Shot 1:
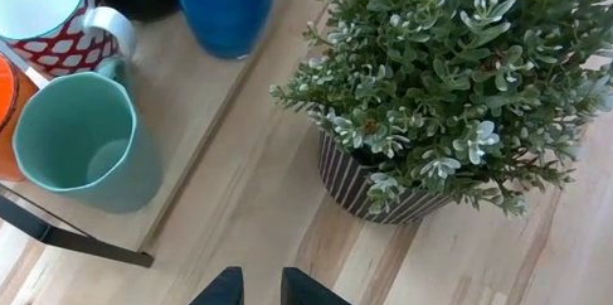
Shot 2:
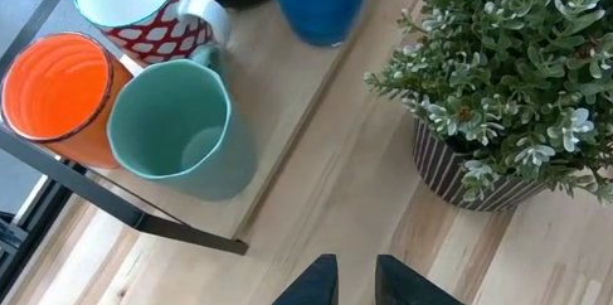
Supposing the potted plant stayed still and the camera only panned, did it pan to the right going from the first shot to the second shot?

No.

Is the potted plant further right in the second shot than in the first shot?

Yes.

